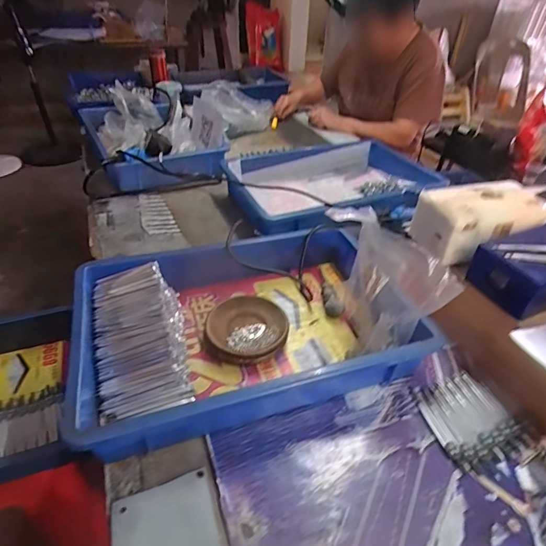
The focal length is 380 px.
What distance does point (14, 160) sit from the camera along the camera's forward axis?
78.33 inches

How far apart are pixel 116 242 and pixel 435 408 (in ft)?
1.959

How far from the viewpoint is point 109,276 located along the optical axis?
21.74 inches

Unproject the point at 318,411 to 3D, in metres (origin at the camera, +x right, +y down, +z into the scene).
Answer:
(0.056, 0.171, 0.470)

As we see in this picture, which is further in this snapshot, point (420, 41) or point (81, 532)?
point (420, 41)

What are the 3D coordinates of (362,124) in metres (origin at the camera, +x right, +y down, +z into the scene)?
(0.276, -0.460, 1.179)

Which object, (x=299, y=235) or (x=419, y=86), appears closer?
(x=299, y=235)

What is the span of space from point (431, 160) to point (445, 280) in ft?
5.922

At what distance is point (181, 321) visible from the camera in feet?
1.695

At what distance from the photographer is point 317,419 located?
1.519 ft

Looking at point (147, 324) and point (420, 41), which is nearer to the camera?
point (147, 324)

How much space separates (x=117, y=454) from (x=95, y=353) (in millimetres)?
124

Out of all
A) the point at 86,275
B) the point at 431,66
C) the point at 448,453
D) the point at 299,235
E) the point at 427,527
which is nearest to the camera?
the point at 427,527

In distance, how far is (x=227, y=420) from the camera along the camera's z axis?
42.3cm

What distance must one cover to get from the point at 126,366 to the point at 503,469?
17.41 inches

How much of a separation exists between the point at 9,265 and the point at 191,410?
148.6 cm

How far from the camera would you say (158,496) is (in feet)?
1.243

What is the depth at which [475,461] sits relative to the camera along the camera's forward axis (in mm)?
425

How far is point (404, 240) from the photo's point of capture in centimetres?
49.1

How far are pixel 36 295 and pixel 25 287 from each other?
0.164ft

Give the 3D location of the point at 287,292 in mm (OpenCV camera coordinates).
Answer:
(23, 32, 620)

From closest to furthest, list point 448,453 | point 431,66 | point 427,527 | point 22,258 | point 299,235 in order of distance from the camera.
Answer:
point 427,527 → point 448,453 → point 299,235 → point 431,66 → point 22,258

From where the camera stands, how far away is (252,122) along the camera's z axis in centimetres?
120.0
